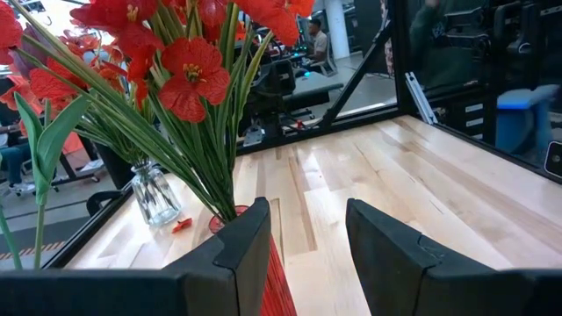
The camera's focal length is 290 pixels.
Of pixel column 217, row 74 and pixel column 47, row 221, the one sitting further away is pixel column 47, row 221.
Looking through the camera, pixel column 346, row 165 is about 53.8cm away.
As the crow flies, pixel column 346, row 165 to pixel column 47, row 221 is 334.4cm.
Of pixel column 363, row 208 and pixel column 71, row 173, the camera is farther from pixel column 71, row 173.
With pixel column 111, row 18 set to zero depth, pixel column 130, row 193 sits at 56.0cm.
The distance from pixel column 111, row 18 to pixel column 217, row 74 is 4.5cm.
